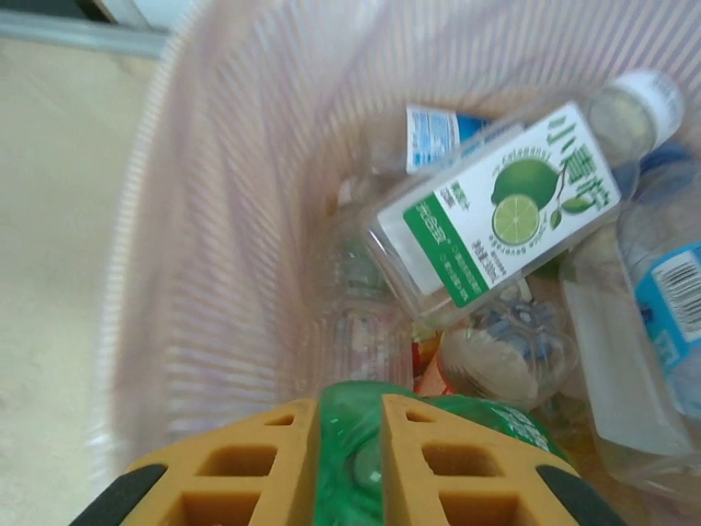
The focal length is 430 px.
need to line up on the green bottle at 355,466, how much each way
Answer in inches. Number only. Count left and up as positive.
(0.0, -1.4)
